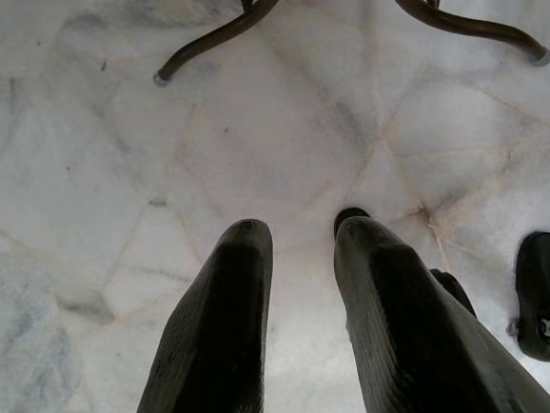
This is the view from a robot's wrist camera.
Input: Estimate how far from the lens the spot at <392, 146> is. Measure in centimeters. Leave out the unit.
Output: 65.3
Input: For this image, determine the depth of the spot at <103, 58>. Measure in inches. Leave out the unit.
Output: 30.0
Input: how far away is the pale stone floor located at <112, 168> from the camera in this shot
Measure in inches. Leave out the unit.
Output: 29.2
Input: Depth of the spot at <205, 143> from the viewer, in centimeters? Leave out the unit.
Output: 70.9
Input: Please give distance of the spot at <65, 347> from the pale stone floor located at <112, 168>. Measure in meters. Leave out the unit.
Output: 0.363
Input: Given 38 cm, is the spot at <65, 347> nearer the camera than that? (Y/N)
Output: N.
